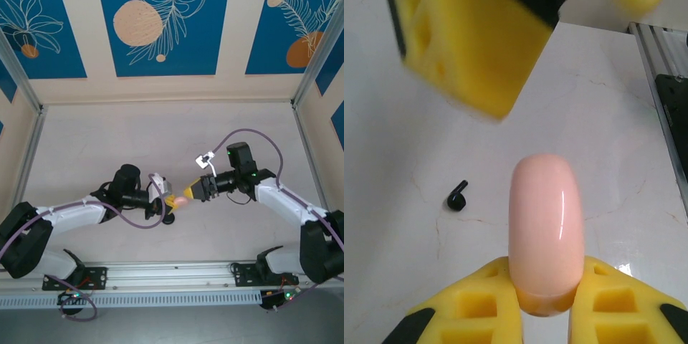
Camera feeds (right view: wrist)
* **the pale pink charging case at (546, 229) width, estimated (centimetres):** 1.9
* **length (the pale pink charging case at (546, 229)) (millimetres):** 43
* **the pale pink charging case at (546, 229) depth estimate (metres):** 0.067
